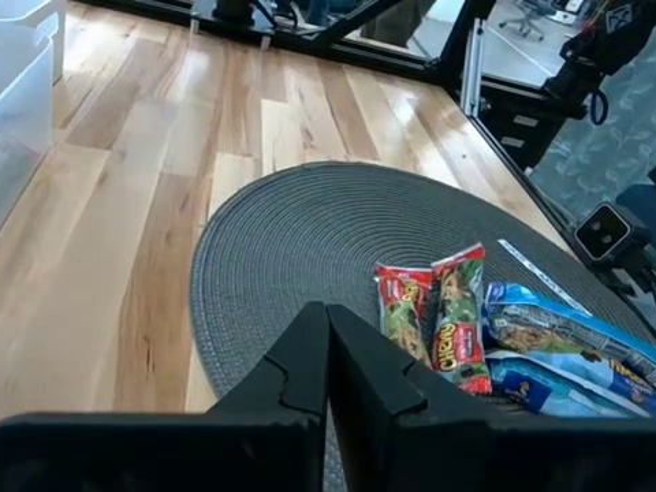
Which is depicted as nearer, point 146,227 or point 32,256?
point 32,256

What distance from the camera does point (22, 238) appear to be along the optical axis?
26.7 centimetres

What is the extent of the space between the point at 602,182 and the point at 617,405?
245.4 centimetres

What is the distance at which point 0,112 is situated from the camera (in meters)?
0.239

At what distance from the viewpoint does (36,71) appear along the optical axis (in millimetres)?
286

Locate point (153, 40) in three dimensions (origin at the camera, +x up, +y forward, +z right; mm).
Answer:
(277, 578, -235)

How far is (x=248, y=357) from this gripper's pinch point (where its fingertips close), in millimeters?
156

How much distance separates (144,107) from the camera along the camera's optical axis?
435 millimetres

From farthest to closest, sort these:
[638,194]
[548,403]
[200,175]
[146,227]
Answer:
1. [638,194]
2. [200,175]
3. [146,227]
4. [548,403]

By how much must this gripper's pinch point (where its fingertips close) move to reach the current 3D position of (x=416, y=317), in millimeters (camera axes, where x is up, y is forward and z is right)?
(-25, 172, 53)

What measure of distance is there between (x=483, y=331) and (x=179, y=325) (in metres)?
0.203

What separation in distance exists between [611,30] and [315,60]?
1.629 ft

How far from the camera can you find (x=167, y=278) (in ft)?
0.915

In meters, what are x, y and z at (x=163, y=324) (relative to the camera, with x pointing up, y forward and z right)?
(-0.046, 0.251, -0.096)

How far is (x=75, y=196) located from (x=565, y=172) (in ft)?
8.916

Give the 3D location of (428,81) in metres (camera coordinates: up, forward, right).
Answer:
(0.278, 0.765, 0.168)

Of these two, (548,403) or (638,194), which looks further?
(638,194)

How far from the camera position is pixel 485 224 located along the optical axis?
44.9 centimetres

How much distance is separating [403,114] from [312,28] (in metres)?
0.237

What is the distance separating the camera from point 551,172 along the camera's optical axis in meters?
2.608

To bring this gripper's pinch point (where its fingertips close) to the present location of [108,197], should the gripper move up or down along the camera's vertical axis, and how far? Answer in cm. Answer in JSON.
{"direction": "up", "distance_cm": 5.6}

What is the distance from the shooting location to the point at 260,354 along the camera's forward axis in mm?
254

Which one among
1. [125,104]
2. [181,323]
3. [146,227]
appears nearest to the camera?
[181,323]

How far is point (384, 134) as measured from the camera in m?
0.552

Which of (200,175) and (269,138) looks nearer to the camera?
(200,175)

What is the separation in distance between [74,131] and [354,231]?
258 mm

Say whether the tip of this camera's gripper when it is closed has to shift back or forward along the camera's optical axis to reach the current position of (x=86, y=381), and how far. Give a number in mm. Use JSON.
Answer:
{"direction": "forward", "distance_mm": 102}
